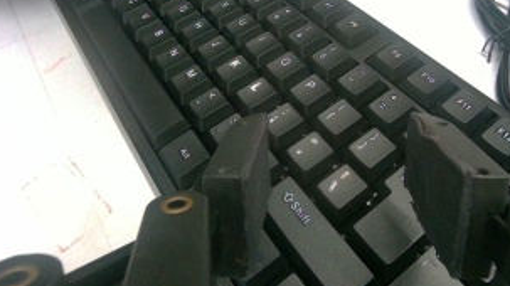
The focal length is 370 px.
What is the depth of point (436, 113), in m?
0.148
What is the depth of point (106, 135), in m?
0.177
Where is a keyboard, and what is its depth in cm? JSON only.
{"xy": [221, 39], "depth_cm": 18.0}
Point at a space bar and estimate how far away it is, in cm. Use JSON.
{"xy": [160, 120], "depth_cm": 15.7}
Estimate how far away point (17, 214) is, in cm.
15.6
